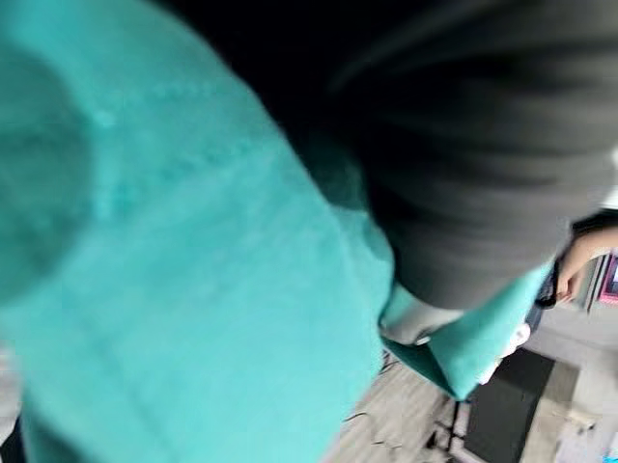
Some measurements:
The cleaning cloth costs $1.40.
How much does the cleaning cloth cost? The cleaning cloth costs $1.40.
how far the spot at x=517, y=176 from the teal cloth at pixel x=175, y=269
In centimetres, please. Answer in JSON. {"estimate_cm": 7.3}
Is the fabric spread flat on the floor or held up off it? It is held up off the floor.
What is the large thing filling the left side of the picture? A teal cloth
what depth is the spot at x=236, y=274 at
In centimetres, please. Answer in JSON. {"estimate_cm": 5.9}
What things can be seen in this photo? A teal cloth, a dark gripper part, part of a person's arm and hand, a dark boxy object and a floor with cables are in view.
